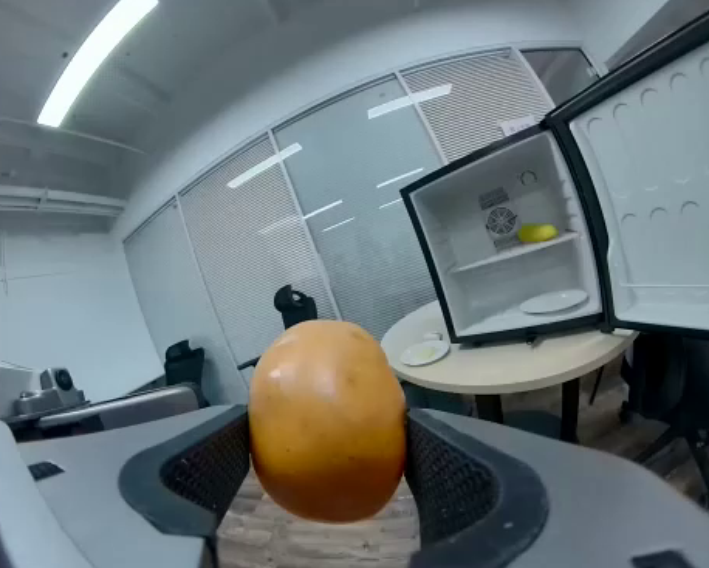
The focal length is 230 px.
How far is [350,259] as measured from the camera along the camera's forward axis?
65.04 inches

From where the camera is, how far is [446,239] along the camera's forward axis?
73.7 centimetres

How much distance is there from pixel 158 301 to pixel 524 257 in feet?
9.302

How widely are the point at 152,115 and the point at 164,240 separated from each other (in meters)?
1.469

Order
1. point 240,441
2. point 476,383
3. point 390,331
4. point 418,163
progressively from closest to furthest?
1. point 240,441
2. point 476,383
3. point 390,331
4. point 418,163

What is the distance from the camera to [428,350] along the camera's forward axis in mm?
697

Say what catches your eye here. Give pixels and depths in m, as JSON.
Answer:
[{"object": "orange fruit", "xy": [327, 420], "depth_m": 0.068}]

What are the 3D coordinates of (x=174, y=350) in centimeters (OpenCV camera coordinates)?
(-167.0, 61.2, 174.9)

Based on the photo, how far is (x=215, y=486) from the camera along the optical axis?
2.05 inches

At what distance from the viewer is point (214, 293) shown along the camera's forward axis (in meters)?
1.816

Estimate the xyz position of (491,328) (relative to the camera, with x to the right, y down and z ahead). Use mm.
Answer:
(366, 114, 580)

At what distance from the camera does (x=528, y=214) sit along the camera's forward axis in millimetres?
609

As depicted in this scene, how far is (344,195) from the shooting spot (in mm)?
1622

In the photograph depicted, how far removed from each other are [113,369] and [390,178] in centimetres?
298.2

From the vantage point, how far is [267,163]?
1666 millimetres

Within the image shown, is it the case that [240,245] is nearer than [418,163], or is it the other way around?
[418,163]

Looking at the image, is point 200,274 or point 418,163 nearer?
point 418,163

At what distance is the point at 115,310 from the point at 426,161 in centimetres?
317.0
